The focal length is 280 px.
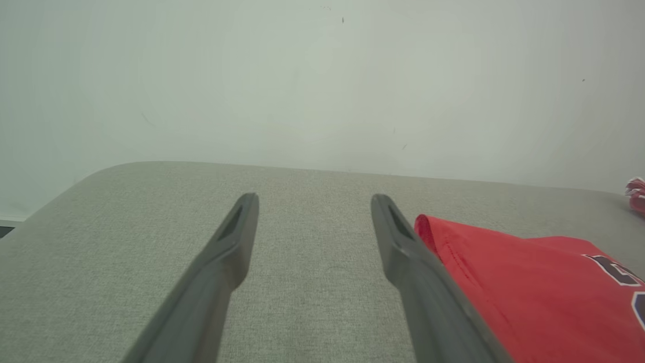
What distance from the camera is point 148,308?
0.214 m

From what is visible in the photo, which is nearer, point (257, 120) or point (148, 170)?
point (148, 170)

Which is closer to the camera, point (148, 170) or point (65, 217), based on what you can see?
point (65, 217)

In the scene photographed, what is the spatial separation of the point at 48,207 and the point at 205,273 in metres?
0.424

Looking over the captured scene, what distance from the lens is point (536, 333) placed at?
0.207 meters

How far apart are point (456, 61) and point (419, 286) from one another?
675mm

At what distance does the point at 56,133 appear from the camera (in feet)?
1.982

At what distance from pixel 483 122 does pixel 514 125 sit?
0.265 ft

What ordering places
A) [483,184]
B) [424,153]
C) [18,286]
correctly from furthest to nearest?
[424,153] → [483,184] → [18,286]

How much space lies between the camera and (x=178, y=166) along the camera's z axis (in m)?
0.466

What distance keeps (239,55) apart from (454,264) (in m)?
0.550

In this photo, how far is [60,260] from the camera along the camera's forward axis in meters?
0.249

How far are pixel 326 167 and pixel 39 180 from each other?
2.396 ft

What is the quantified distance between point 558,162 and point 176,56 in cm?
95.6

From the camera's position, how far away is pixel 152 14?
534 mm

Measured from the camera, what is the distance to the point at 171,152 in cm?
64.7

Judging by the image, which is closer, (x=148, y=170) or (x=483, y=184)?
(x=148, y=170)

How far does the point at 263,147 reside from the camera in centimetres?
66.5

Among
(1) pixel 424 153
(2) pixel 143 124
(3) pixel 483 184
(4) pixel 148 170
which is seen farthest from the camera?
(1) pixel 424 153

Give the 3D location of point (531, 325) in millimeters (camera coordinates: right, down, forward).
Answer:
(159, 110, 212)

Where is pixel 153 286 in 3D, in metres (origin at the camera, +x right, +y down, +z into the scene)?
(-0.149, 0.093, 0.233)

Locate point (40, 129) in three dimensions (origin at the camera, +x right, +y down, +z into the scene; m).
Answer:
(-0.655, -0.123, 0.597)

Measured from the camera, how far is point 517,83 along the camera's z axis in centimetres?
65.7
